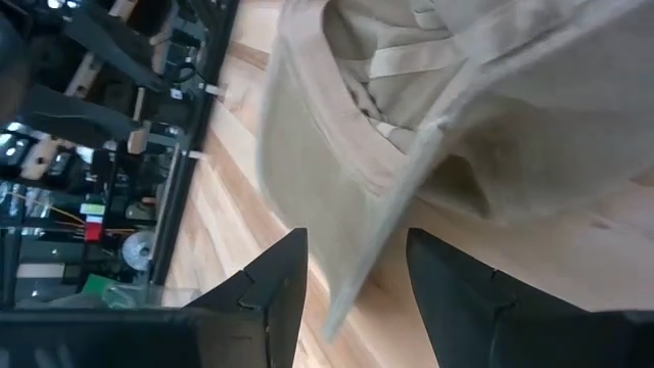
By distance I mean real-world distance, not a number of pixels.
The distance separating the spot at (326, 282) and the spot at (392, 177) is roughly 0.091 metres.
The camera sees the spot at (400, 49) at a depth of 0.189 metres.
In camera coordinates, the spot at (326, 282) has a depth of 0.223 metres.
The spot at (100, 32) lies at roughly 0.230 metres from the camera.
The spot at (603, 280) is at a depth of 0.106 metres.
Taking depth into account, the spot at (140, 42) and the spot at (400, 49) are 0.203 metres apart.
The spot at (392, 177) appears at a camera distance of 0.176 metres.
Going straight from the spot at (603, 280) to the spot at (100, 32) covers 0.311 metres.
